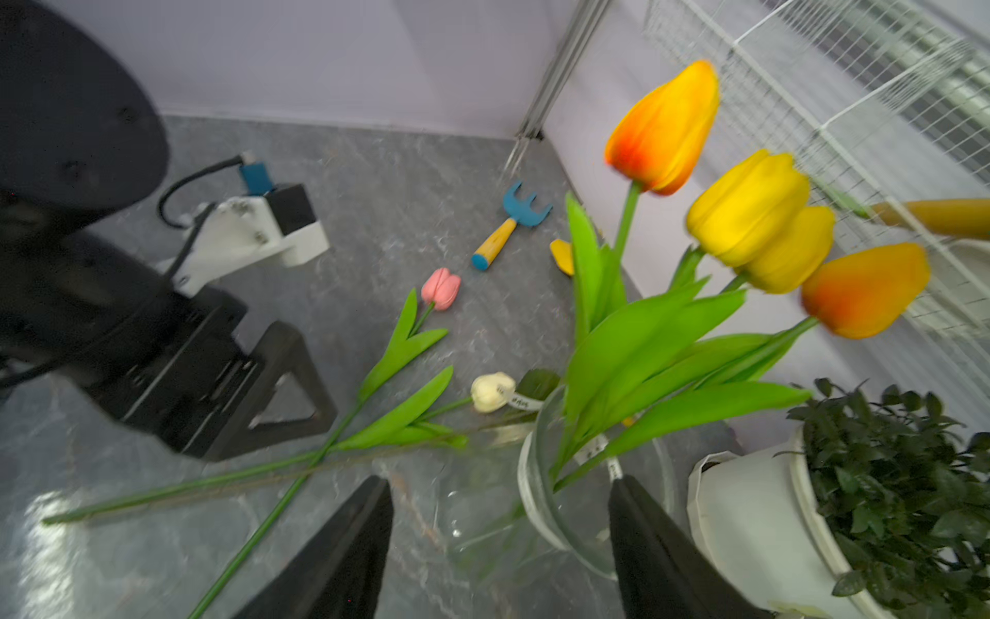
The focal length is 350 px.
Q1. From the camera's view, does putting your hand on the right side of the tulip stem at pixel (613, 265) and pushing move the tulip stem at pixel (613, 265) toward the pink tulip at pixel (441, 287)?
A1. yes

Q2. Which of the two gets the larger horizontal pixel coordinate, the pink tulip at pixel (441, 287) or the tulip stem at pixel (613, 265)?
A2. the tulip stem

